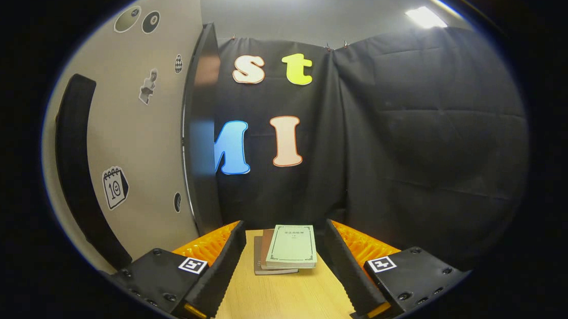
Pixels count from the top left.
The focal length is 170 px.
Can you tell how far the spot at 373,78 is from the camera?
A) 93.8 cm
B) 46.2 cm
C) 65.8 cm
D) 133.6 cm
C
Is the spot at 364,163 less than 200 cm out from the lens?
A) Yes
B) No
A
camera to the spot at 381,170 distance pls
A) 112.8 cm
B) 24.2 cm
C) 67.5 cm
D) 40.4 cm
C
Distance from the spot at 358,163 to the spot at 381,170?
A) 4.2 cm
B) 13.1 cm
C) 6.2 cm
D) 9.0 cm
B
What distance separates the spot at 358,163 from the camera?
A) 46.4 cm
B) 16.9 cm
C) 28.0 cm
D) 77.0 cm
D
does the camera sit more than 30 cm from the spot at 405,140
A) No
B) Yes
B
